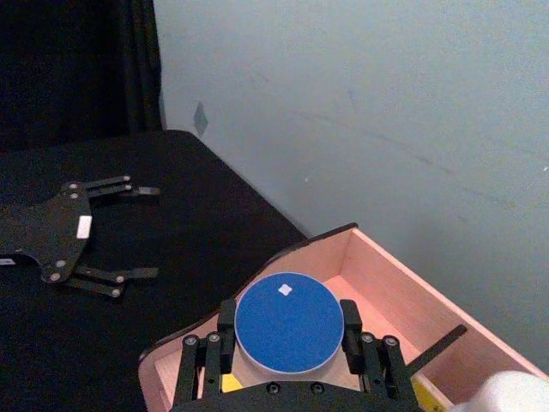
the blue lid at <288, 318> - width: 4.6 cm
